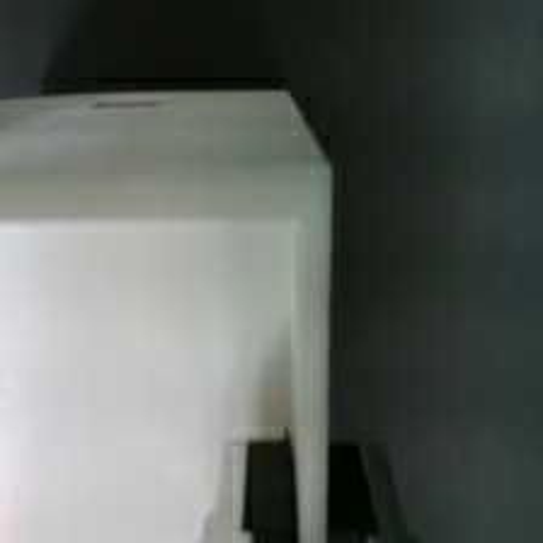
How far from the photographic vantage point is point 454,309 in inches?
7.25

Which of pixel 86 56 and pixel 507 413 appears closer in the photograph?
pixel 86 56

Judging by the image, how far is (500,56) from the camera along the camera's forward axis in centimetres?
16.6

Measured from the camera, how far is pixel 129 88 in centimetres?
16.9

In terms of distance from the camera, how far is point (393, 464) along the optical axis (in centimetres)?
19.8

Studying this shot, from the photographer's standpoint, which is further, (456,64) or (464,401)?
(464,401)

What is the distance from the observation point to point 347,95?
16.9 centimetres

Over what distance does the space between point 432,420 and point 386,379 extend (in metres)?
0.027

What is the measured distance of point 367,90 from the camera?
0.554ft

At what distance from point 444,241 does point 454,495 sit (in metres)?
0.078

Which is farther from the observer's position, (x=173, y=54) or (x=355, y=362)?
(x=355, y=362)

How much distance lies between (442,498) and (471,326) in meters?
0.055

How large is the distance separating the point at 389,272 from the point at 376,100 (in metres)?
0.046

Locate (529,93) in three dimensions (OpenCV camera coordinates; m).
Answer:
(0.112, -0.043, 0.168)

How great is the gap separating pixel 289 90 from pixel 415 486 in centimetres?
13.0

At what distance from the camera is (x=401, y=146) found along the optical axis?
172 millimetres

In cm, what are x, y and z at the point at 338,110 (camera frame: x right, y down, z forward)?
(2.8, -3.9, 17.0)

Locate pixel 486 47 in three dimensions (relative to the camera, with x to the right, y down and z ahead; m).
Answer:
(0.091, -0.053, 0.165)

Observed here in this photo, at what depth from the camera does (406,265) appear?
0.181m

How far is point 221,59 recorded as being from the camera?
16.7cm

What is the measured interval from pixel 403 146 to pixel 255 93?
0.222ft
